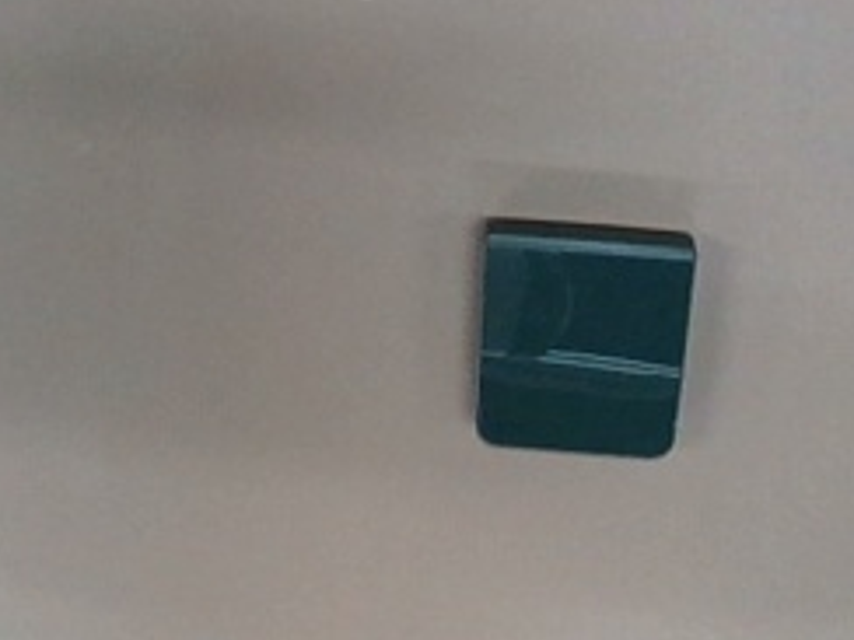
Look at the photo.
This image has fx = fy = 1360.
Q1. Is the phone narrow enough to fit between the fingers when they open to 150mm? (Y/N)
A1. Y

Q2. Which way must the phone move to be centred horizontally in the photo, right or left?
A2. left

